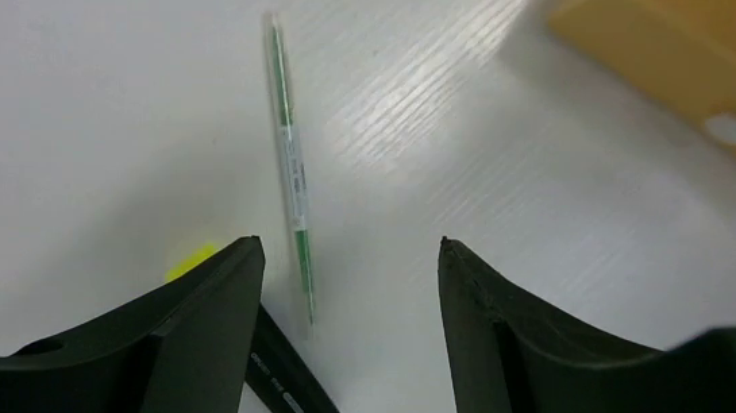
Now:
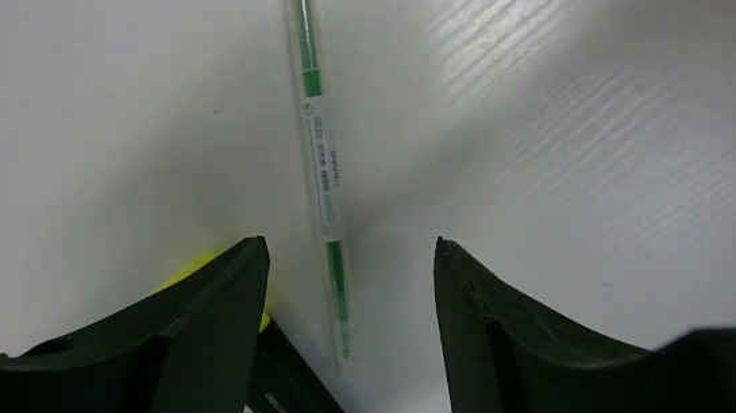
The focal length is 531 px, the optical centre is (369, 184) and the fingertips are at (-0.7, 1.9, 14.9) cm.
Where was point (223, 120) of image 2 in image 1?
[221, 144]
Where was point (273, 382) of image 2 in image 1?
[257, 343]
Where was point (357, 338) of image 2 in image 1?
[320, 308]
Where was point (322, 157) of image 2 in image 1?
[294, 168]
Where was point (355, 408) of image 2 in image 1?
[319, 367]
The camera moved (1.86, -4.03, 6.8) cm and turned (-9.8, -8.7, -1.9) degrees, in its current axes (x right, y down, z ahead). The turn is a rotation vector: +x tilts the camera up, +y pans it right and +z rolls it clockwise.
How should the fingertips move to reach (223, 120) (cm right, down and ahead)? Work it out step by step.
Same point in image 1: (221, 144)
Lens distortion: small
With the camera's turn undone = (221, 144) rotated by (9.8, 8.7, 1.9) degrees = (305, 49)
Shift in x = 305 − 223 = 82 px
Pixels from centre = 305 − 369 = -64 px
Depth = (focal length × move right − pixels from centre × move ahead) / shift = (531 × 1.86 − (-64) × 6.8) / 82 = (987.66 − (-435.2)) / 82 = 1422.86 / 82 = 17.4 cm
Right of the camera = (x − centre x) × depth / focal length = (223 − 369) × 17.4 / 531 = -4.8 cm
Down from the camera = (y − centre y) × depth / focal length = (120 − 184) × 17.4 / 531 = -2.1 cm
Offset = (right, down, depth) − fingertips = (-4.8, -2.1, 17.4) − (-0.7, 1.9, 14.9) = (-4.1, -4.0, 2.5) cm
Between the fingers? no
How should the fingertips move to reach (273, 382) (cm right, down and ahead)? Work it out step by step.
Same point in image 1: (257, 343)
Lens distortion: small
With the camera's turn undone = (257, 343) rotated by (9.8, 8.7, 1.9) degrees = (338, 243)
Shift in y = 243 − 382 = -139 px
Pixels from centre = 243 − 184 = 59 px
Depth = (focal length × move down − pixels from centre × move ahead) / shift = (531 × (-4.03) − 59 × 6.8) / (-139) = (-2139.93 − 401.2) / (-139) = -2541.13 / (-139) = 18.3 cm
Right of the camera = (x − centre x) × depth / focal length = (273 − 369) × 18.3 / 531 = -3.3 cm
Down from the camera = (y − centre y) × depth / focal length = (382 − 184) × 18.3 / 531 = 6.8 cm
Offset = (right, down, depth) − fingertips = (-3.3, 6.8, 18.3) − (-0.7, 1.9, 14.9) = (-2.6, 4.9, 3.4) cm
Between the fingers? no
